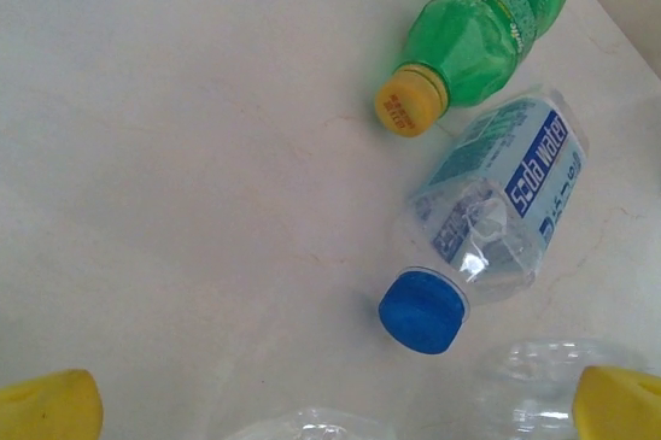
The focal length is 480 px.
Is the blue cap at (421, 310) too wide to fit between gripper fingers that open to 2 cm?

yep

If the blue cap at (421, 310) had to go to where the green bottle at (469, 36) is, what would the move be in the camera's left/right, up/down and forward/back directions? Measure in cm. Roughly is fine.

right by 3, up by 12, forward by 5

